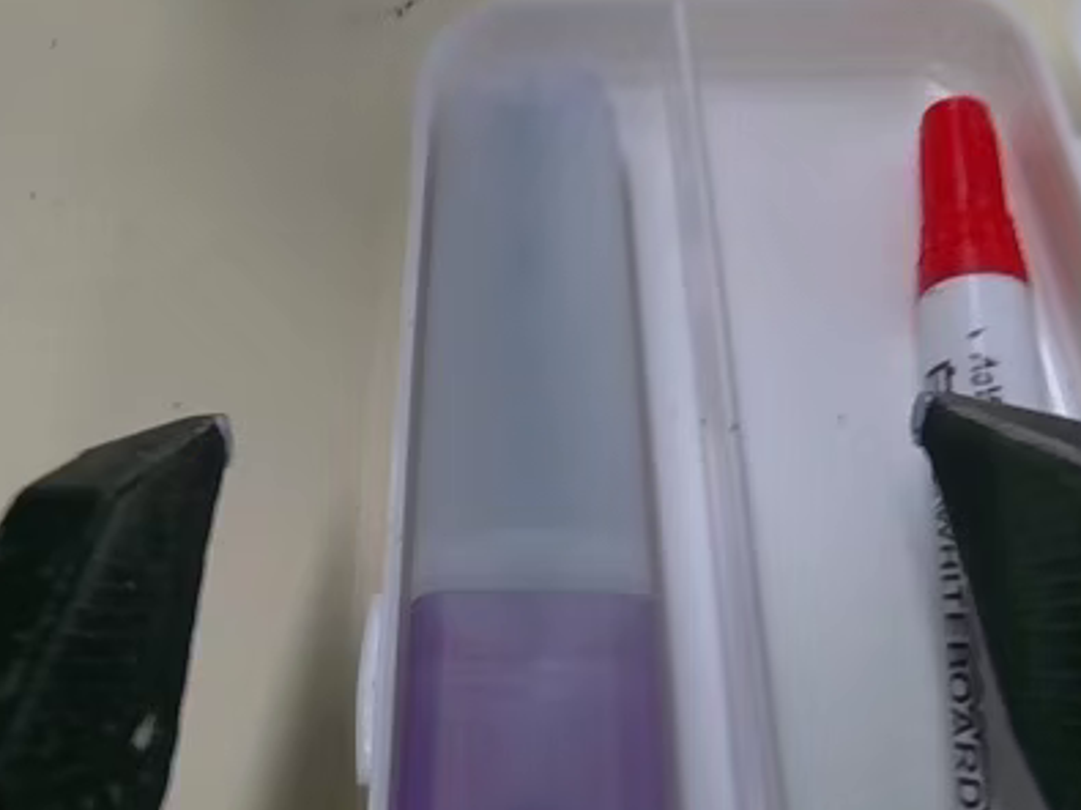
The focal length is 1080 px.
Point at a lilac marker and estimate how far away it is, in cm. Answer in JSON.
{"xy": [532, 729], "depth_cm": 10.9}
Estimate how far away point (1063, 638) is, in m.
0.077
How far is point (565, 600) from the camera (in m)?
0.116
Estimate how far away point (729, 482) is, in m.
0.136
